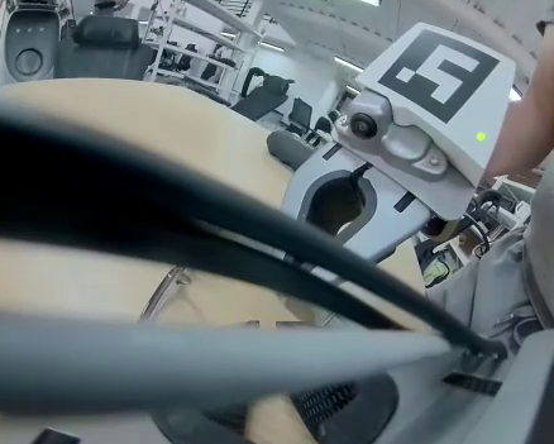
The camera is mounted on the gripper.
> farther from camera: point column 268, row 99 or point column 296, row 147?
point column 268, row 99
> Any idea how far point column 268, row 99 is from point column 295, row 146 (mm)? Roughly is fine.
approx. 1289 mm
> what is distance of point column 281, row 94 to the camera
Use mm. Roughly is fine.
approx. 1344 mm
